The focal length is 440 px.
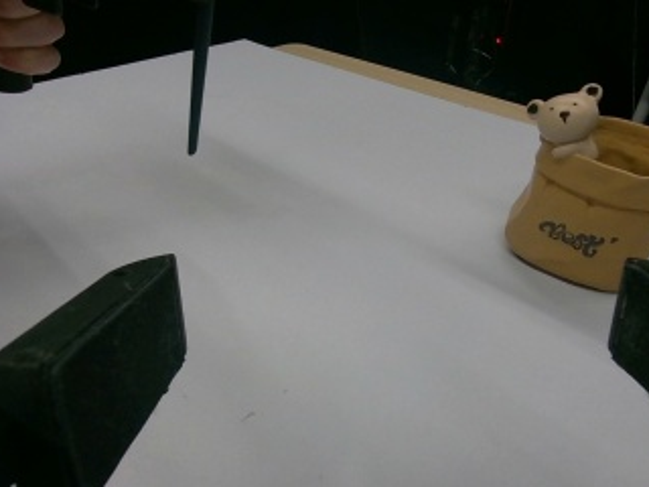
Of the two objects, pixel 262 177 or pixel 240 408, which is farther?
pixel 262 177

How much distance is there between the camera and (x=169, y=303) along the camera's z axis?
0.265 feet

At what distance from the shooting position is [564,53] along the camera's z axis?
5.462 feet

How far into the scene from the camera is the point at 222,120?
44.9cm

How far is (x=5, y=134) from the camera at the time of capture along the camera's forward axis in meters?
0.43

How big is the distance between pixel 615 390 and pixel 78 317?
218mm

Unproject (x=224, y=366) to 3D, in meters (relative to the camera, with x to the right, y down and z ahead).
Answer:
(-0.048, 0.059, 0.216)

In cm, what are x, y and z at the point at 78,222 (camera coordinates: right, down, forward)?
(-17.0, -1.5, 31.8)

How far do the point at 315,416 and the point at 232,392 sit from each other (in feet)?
0.13

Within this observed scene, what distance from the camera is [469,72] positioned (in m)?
1.83

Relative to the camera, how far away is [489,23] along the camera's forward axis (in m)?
1.78

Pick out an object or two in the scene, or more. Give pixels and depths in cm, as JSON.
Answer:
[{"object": "pot", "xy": [605, 210], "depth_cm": 21.1}]

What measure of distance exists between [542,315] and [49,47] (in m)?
0.31

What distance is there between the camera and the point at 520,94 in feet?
6.04

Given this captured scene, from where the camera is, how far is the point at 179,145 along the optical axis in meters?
0.41

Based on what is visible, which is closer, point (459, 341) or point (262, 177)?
point (459, 341)

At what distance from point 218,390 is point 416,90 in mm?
465
